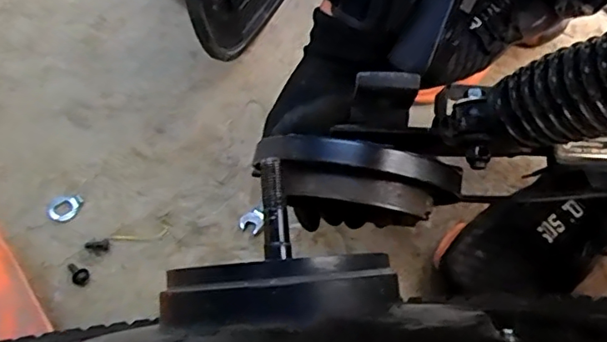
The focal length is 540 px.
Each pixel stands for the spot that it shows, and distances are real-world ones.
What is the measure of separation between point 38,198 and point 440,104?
38.0 centimetres

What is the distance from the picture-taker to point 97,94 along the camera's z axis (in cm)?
56.9

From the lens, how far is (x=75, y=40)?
60.8cm

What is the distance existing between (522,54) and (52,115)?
54.0 cm

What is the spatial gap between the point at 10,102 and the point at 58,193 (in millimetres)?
117

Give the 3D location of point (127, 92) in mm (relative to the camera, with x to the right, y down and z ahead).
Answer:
(-187, -84, 577)

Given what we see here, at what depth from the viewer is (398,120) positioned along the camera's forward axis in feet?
1.06

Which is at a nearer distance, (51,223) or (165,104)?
(51,223)

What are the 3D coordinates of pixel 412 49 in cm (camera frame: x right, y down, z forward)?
(6.9, -7.7, 34.3)

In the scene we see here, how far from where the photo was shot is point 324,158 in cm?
29.4

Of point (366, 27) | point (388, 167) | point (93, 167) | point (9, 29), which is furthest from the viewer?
point (9, 29)

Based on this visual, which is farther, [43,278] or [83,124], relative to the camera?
[83,124]

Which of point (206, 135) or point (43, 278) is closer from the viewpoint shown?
point (43, 278)

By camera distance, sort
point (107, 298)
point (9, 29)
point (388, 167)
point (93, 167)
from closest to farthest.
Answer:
point (388, 167), point (107, 298), point (93, 167), point (9, 29)

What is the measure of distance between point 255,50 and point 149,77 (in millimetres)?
123

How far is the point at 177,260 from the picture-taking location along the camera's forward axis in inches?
19.20

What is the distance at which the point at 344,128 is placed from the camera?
0.33 meters

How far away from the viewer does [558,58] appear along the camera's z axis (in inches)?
10.58

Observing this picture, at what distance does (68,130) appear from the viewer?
544mm

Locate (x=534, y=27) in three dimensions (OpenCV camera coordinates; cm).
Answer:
(25.2, -15.7, 59.2)

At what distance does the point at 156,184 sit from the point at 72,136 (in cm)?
10.0

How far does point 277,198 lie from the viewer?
28.6 cm

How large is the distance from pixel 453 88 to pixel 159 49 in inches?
14.83
